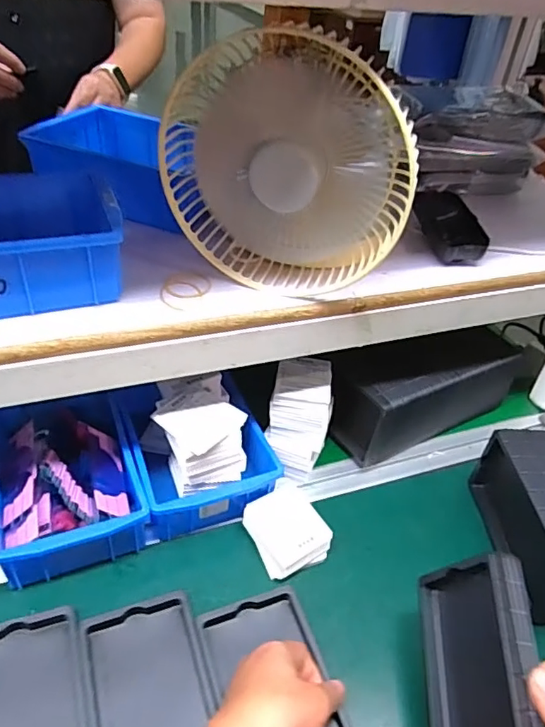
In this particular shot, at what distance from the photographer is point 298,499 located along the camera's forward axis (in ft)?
1.807

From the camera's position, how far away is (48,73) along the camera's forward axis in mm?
832

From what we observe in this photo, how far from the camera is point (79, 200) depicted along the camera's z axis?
0.493m

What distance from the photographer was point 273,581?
1.640 feet

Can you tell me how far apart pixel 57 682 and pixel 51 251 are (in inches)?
12.96

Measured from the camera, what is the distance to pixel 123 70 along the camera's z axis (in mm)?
838

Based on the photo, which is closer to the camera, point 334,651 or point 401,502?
point 334,651

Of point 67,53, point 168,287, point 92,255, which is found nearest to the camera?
point 92,255

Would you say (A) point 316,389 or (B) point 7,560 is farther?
(A) point 316,389

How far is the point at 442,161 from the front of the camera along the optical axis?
623 millimetres

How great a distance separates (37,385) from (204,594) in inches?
9.51

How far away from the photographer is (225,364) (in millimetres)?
466

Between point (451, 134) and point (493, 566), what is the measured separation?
0.447m

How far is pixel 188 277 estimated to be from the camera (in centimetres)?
47.3

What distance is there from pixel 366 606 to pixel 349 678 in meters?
0.066

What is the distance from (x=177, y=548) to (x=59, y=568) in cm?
10.6

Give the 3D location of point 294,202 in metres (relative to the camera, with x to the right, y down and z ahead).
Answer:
(0.017, -0.124, 0.413)

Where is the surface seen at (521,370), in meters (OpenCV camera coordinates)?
(0.326, 0.009, 0.703)

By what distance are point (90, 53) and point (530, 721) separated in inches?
39.57

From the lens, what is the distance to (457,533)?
1.867 feet

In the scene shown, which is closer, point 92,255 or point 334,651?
point 92,255

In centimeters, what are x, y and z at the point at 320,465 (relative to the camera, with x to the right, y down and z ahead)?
(5.6, 11.8, 62.1)

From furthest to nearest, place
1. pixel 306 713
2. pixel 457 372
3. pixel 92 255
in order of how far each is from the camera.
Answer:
pixel 457 372
pixel 92 255
pixel 306 713
